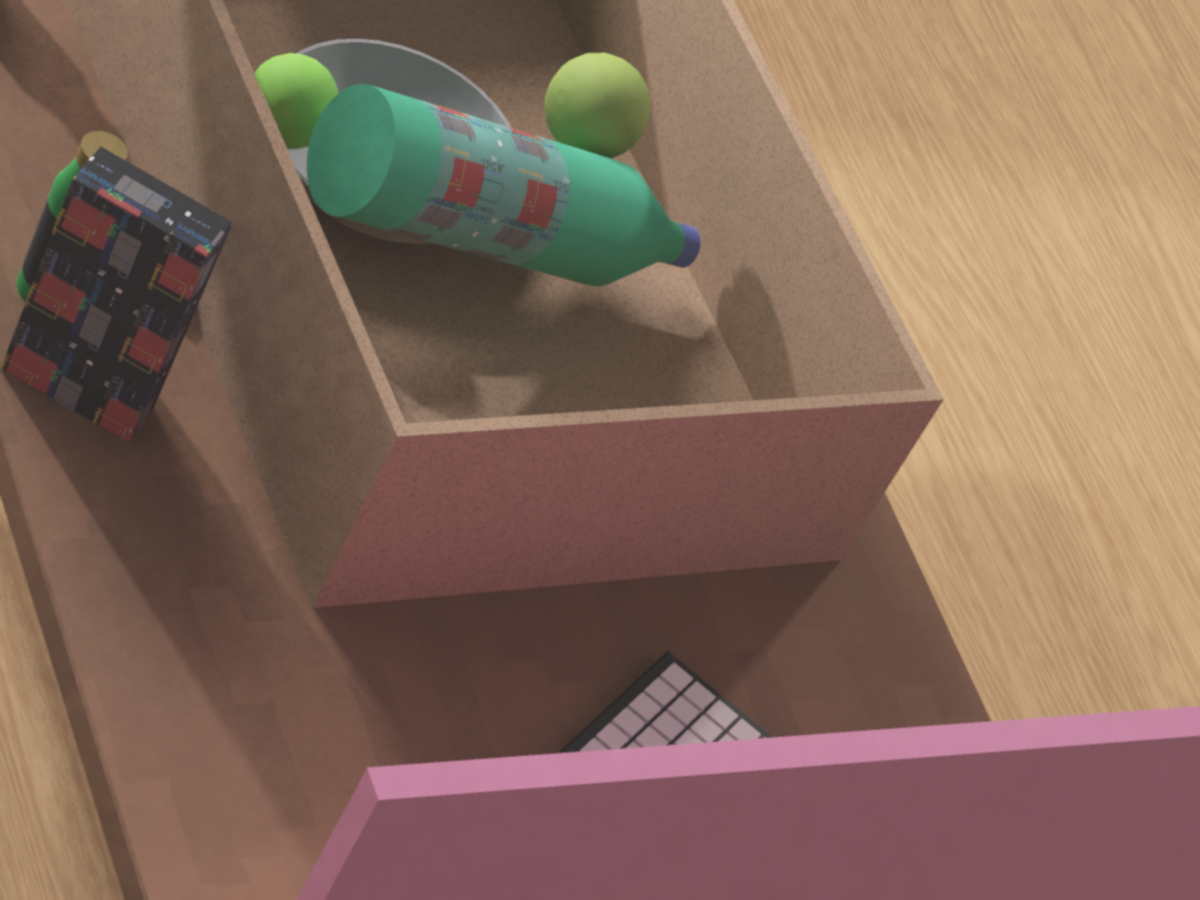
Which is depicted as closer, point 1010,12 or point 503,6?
point 503,6

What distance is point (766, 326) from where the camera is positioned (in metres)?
2.771

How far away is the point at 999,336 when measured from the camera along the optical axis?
4.006 metres

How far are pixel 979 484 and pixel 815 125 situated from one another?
0.475 m

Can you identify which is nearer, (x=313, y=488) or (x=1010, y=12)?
(x=313, y=488)

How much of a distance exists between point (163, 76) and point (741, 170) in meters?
0.410

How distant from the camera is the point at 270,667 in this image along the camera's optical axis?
248.1 cm

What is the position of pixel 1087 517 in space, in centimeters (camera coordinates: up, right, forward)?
(-6.5, 47.3, 387.9)

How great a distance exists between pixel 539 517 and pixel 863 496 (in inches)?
9.83

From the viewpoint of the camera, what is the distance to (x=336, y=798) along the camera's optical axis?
7.981 ft

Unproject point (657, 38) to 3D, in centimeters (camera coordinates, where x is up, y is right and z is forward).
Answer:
(29.5, 4.1, 287.3)

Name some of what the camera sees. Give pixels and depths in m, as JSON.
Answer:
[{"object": "bottle", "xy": [488, 189], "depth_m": 2.625}]

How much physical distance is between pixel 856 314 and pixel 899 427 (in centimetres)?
9.9

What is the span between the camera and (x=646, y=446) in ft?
8.265

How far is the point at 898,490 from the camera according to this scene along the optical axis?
380.7cm

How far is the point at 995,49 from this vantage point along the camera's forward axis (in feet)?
14.148

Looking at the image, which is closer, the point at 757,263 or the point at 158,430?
the point at 158,430

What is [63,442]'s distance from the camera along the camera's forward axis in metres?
2.540
